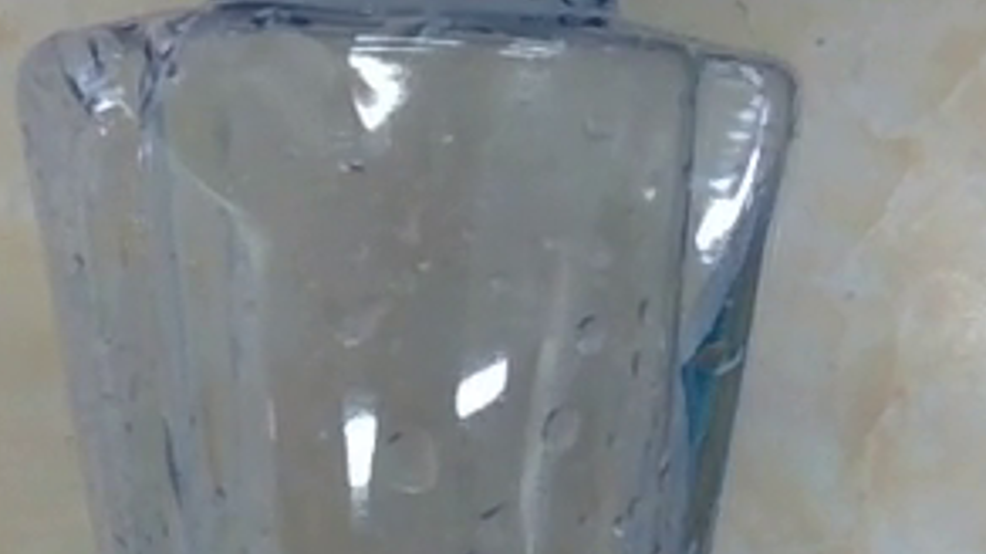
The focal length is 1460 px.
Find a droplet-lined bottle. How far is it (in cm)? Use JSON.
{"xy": [410, 184], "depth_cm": 7.9}
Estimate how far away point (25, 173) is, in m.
0.297
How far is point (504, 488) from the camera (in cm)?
8.5
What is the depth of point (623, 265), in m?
0.084
